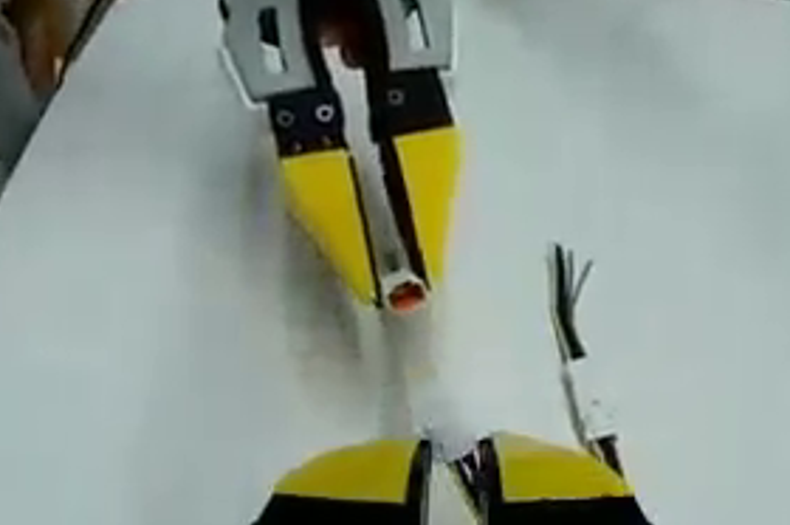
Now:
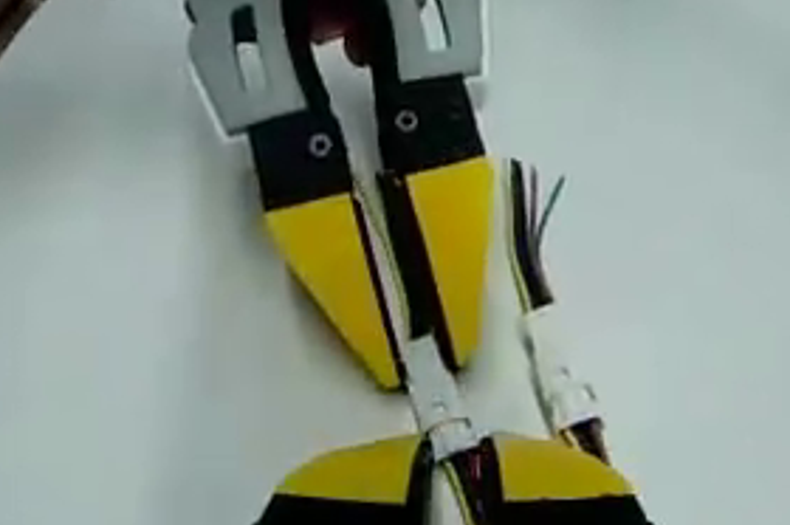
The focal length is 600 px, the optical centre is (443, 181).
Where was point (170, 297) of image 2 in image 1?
[292, 322]
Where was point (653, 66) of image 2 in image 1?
[661, 166]
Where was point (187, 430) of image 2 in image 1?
[319, 425]
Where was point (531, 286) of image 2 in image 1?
[570, 341]
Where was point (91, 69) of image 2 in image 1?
[175, 96]
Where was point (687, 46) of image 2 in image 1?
[690, 150]
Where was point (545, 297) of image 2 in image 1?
[579, 351]
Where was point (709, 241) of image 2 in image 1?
[693, 317]
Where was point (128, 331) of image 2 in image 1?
[258, 346]
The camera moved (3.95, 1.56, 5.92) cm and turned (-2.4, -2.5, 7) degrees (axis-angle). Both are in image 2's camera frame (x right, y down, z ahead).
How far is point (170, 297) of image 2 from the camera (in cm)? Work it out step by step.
In image 1: (292, 322)
Lens distortion: too large to triangulate
Estimated depth ≈ 16.2 cm
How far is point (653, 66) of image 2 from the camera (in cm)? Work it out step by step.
In image 1: (661, 166)
Lens distortion: too large to triangulate
Estimated depth ≈ 26.5 cm
